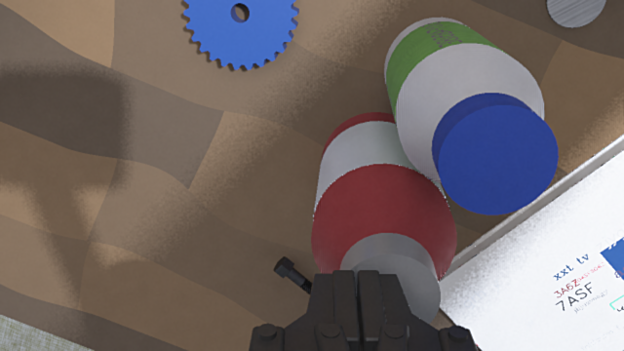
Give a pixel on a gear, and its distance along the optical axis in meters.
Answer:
(240, 33), 0.243 meters

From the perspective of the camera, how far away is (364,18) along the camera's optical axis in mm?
248

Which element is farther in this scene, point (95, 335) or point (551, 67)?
point (95, 335)

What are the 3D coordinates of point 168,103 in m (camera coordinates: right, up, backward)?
(-0.067, 0.034, -0.268)

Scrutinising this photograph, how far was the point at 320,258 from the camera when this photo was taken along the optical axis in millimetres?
198

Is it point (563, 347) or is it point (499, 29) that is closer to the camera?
point (499, 29)

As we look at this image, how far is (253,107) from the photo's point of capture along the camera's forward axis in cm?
26.6

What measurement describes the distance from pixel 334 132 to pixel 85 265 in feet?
0.50

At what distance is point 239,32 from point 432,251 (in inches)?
4.93

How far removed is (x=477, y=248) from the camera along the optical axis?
11.11 inches

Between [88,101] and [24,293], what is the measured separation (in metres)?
0.12

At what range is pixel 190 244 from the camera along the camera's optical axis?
29.6 cm

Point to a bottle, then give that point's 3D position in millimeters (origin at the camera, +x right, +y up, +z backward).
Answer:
[381, 213], at (22, -12, -182)

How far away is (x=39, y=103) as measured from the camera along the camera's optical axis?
272 millimetres

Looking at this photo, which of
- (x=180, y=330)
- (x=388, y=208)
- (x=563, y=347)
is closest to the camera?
(x=388, y=208)

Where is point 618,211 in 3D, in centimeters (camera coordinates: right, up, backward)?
(14.0, -1.6, -26.1)

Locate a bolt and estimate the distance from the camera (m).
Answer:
[292, 274], 0.290 m

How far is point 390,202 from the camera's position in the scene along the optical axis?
184 millimetres

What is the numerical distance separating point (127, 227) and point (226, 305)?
0.07 meters

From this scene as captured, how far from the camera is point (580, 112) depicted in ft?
0.84
